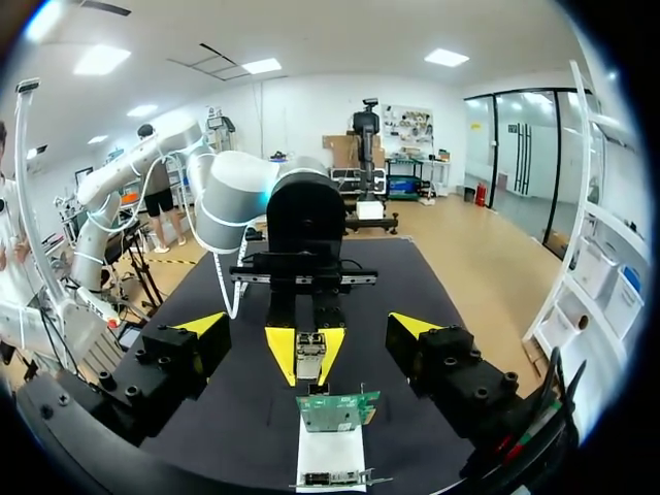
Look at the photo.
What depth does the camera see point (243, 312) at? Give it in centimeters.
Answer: 42 centimeters
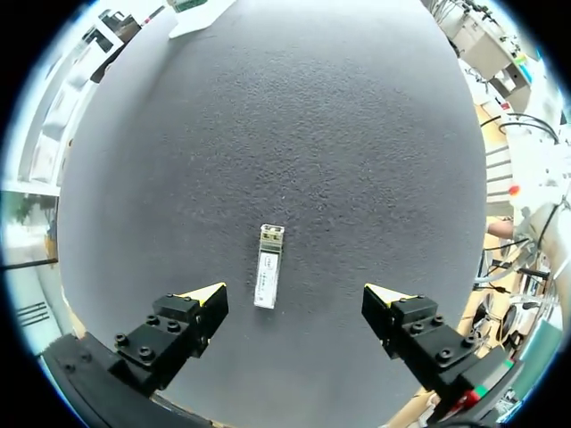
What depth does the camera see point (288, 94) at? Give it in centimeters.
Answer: 13 centimeters
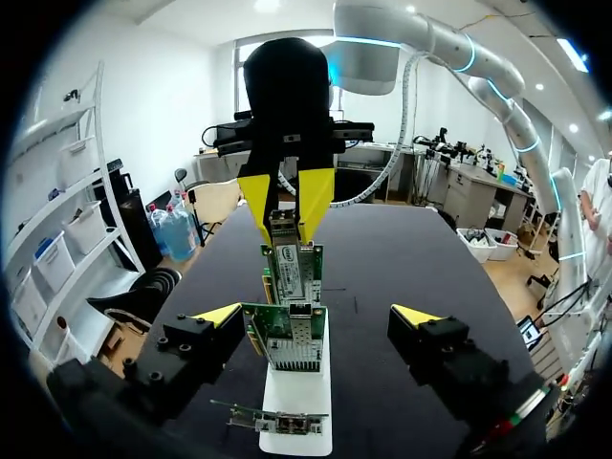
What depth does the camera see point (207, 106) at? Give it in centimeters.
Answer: 227 centimeters
